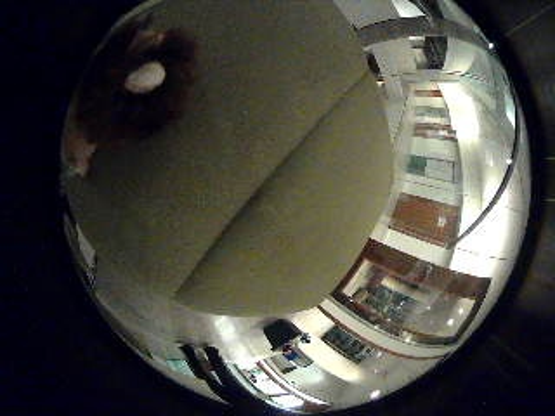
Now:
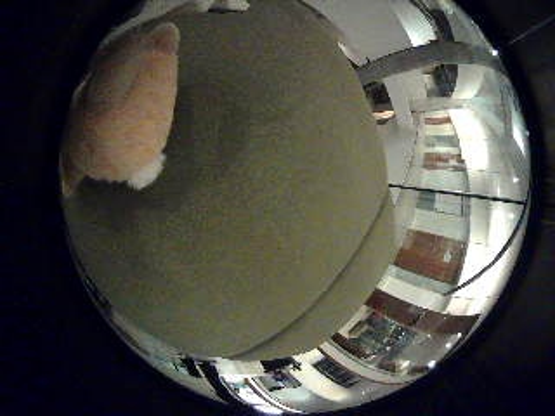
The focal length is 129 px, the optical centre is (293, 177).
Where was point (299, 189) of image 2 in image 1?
out of view
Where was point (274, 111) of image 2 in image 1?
out of view
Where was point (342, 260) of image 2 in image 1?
[336, 81]
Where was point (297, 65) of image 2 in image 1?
out of view
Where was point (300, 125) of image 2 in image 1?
out of view
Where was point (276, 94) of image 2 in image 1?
out of view
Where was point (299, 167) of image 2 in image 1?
out of view
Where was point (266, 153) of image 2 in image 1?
out of view
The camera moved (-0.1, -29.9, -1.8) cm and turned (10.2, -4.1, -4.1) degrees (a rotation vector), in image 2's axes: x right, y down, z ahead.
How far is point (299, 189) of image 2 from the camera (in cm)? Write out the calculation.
Same point in image 1: out of view, so can't triangulate
Depth ≈ 15.1 cm
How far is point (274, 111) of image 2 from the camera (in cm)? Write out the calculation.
Same point in image 1: out of view, so can't triangulate
Depth ≈ 12.6 cm
